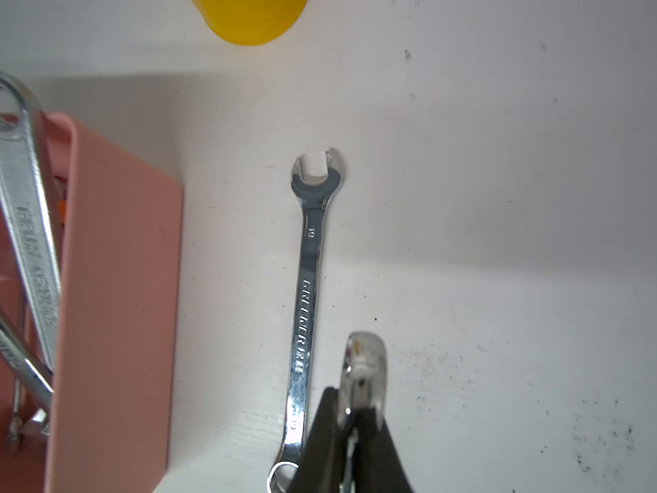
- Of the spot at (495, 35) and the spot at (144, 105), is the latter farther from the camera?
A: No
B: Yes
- B
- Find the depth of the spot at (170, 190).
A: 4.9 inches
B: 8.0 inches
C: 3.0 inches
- B
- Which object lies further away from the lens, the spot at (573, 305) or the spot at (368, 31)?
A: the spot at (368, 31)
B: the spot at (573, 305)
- A
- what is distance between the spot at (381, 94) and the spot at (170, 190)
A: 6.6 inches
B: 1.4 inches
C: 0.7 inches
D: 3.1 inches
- A
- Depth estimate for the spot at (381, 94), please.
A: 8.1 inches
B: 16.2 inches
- A
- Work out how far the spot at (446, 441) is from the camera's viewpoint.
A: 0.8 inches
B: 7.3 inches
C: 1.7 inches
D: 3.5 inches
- B
